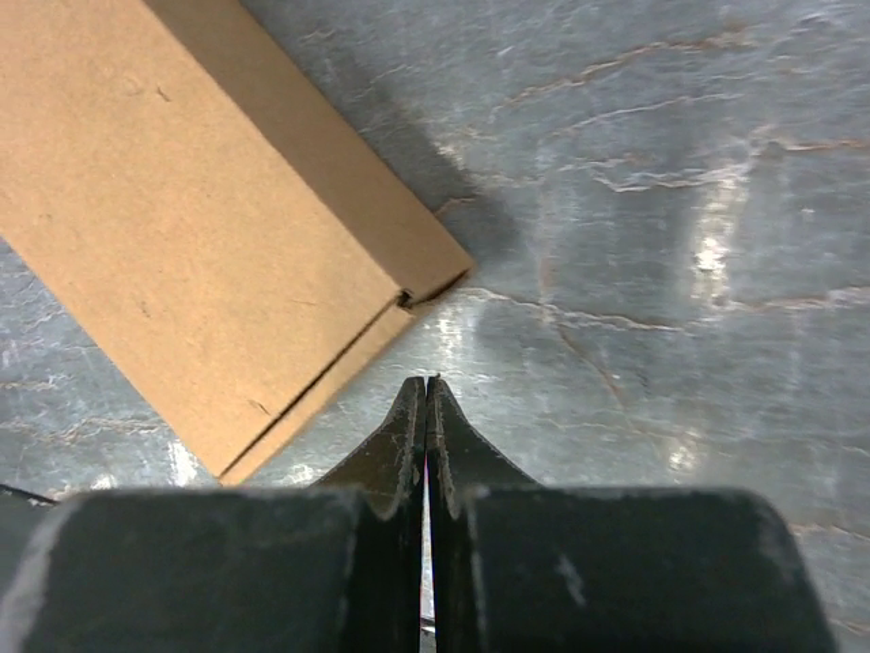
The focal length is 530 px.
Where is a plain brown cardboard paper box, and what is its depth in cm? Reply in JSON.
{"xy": [227, 238], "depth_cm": 13.0}
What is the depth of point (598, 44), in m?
0.136
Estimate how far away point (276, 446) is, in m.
0.149
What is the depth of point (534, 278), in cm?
16.0
